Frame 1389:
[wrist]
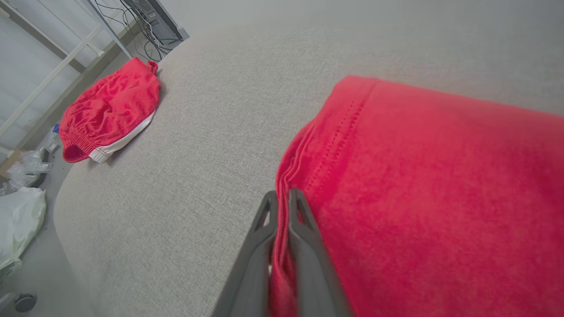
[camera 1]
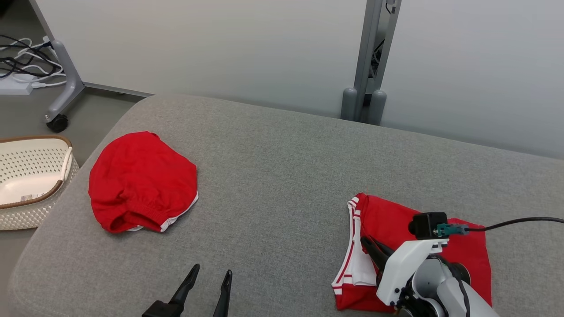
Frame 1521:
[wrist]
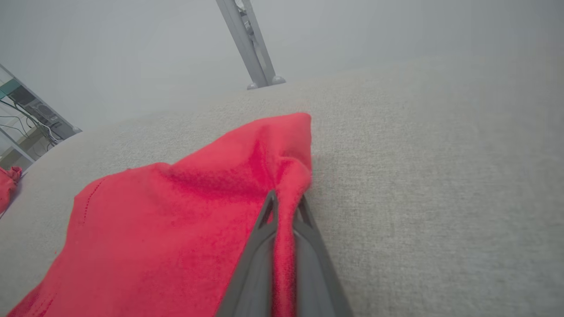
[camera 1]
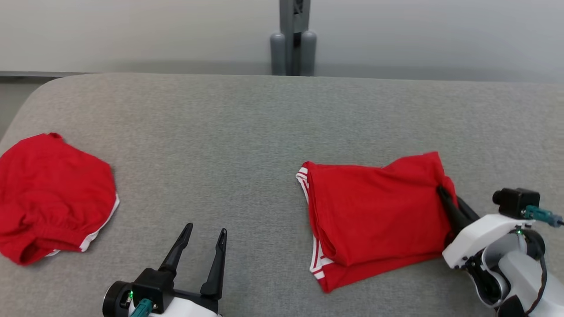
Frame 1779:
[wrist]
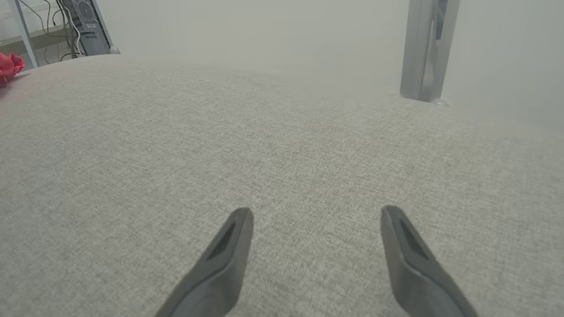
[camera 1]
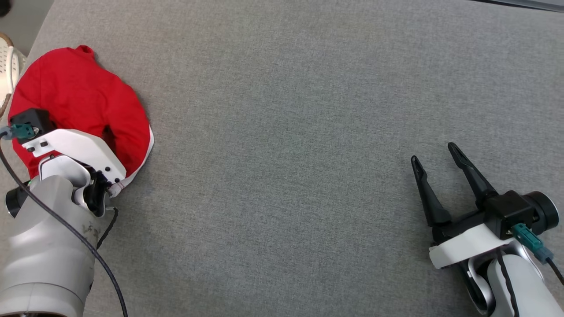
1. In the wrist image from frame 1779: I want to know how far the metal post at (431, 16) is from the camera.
Roughly 48.9 cm from the viewpoint.
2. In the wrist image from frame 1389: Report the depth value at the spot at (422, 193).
I'd say 11.7 cm.
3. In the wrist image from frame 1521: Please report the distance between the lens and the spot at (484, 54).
Maybe 20.2 cm.
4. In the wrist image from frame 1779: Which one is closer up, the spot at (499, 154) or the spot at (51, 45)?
It looks like the spot at (499, 154) is nearer.
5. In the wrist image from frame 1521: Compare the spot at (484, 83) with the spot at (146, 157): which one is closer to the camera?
I'd say the spot at (484, 83).
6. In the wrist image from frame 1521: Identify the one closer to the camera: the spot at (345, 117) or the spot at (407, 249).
The spot at (407, 249), it seems.
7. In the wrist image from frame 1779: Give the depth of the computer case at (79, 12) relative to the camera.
143.2 cm.
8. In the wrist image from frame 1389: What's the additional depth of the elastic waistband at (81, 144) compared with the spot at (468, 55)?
by 12.1 cm
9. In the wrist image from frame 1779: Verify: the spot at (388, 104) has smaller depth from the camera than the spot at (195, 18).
Yep
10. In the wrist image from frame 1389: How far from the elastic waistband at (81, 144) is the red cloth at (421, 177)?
Somewhere around 38.0 cm.
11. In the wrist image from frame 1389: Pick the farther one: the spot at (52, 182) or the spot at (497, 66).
It's the spot at (52, 182).
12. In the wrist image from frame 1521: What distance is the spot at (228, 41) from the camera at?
Close to 54.7 cm.
